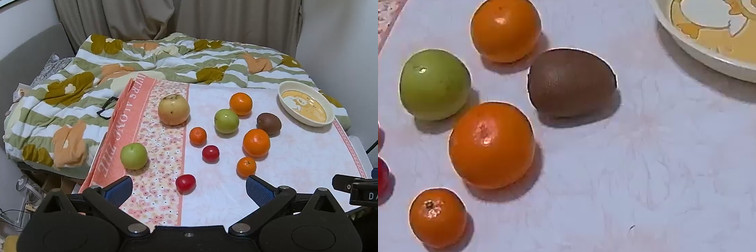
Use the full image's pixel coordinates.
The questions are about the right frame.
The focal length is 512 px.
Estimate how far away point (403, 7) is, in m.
0.47
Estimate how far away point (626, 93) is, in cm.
38.6
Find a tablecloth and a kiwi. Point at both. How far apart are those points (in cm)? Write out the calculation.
Tablecloth: pixel (697, 207), depth ≈ 32.4 cm
Kiwi: pixel (571, 81), depth ≈ 35.1 cm
Offset in the image plane ≈ 12.0 cm
Depth offset = 35.1 - 32.4 = 2.7 cm
Straight-line distance = √(offset in the image plane² + depth offset²) = √(12.0² + 2.7²) = 12.3 cm
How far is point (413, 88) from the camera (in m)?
0.34
